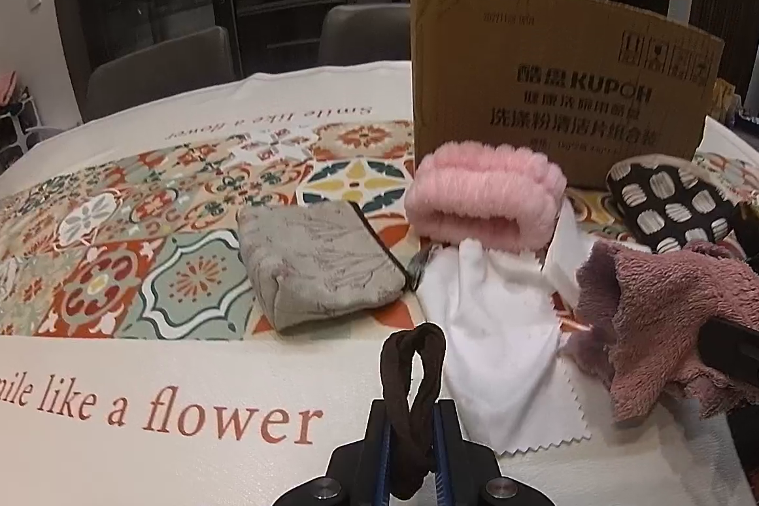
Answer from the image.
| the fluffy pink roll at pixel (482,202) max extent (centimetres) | 9 |
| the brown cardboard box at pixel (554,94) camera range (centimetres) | 23 |
